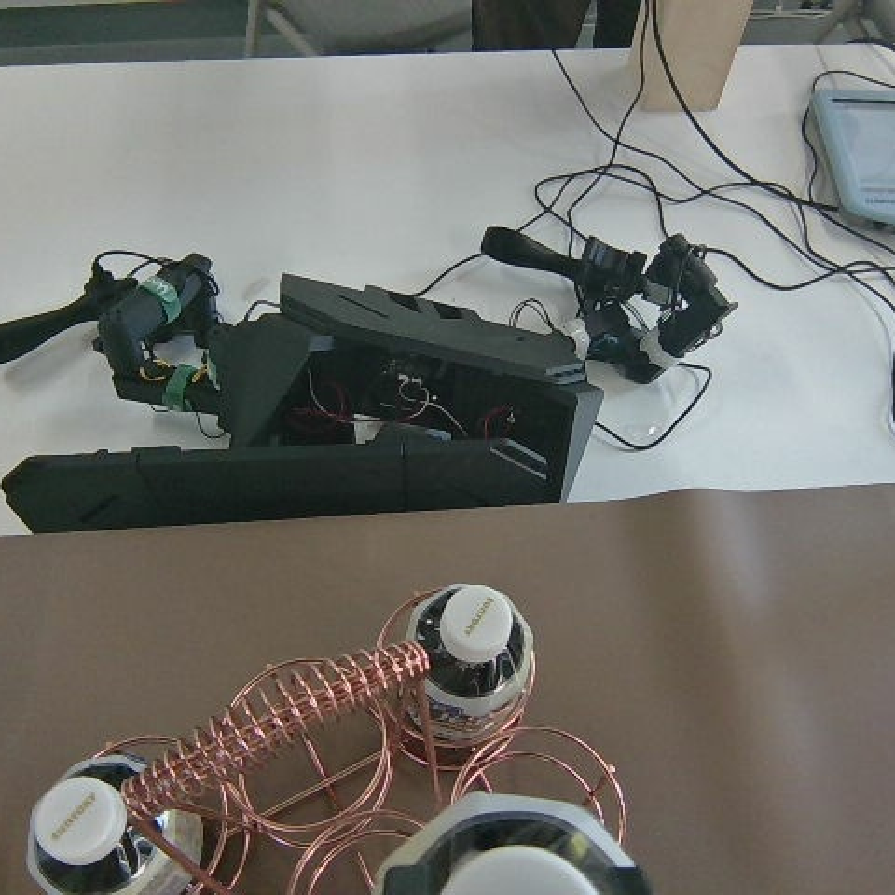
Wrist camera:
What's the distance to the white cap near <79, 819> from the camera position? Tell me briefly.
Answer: Somewhere near 33.2 cm.
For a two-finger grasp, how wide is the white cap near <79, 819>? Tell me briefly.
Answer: Around 3.4 cm across.
